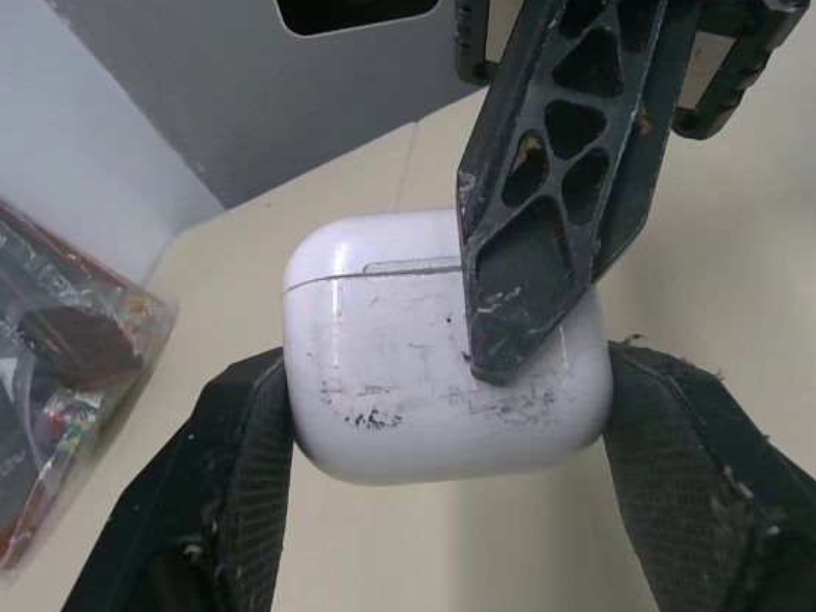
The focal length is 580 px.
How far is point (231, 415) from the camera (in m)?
0.076
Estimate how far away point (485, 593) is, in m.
0.213
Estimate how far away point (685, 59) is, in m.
0.087
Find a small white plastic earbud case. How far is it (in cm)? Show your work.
Position in the image: (392, 410)
Opposite edges: (432, 211), (458, 478)
Size in pixels = √((458 - 432)² + (478 - 211)²) = 268 px
Actual size ≈ 4.3 cm
Depth = focal length · actual size / size in pixels = 580 · 4.3 / 268 = 9.3 cm
